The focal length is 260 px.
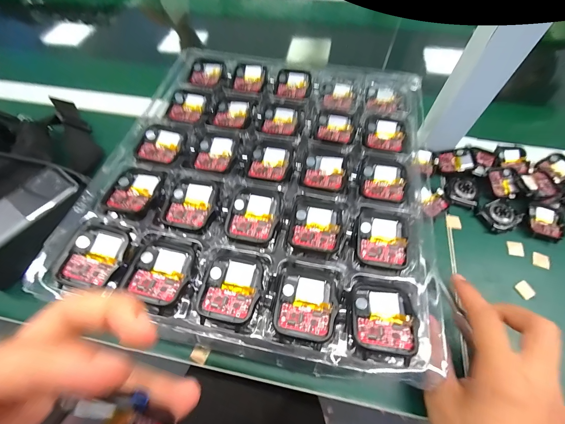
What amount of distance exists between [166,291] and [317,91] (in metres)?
0.244

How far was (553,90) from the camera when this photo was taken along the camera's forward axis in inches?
35.18

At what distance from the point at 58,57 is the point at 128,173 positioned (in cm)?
136.3

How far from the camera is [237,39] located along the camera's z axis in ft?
6.933

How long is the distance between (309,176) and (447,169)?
0.220 metres

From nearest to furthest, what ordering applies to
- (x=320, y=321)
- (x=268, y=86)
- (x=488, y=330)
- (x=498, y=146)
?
(x=320, y=321) → (x=488, y=330) → (x=268, y=86) → (x=498, y=146)

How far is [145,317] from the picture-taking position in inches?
4.67

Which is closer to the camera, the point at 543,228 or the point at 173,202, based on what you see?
the point at 173,202

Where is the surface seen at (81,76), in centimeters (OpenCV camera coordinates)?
(-96.4, -65.0, 125.0)

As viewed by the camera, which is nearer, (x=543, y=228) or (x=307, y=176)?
(x=307, y=176)

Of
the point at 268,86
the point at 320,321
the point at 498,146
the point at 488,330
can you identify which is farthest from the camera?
the point at 498,146

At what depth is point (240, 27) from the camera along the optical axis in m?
1.972

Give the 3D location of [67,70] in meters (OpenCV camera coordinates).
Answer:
(-0.975, -0.639, 1.181)

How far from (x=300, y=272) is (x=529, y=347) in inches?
6.82

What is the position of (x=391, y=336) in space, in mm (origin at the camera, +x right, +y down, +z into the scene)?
(64, 73, 153)

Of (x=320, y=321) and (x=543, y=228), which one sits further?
(x=543, y=228)

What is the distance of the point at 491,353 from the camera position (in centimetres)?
18.4

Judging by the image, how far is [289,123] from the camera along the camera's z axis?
0.253 metres

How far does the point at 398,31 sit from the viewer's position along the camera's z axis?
2.073 ft

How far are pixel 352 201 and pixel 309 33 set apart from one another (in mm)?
2256

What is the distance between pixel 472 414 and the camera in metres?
0.175

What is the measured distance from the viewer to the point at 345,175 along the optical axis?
218 millimetres

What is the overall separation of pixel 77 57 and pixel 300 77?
4.655ft
